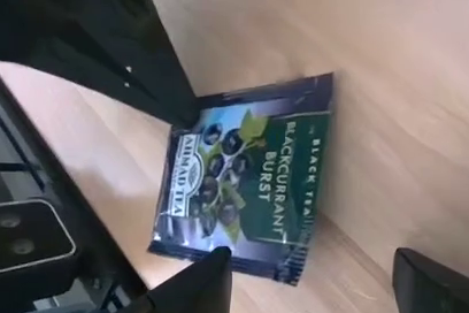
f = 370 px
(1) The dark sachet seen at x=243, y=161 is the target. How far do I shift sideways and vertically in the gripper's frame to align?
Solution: Move 1.0 inches to the left and 0.9 inches up.
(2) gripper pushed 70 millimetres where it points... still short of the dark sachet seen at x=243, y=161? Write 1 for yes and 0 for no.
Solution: 0
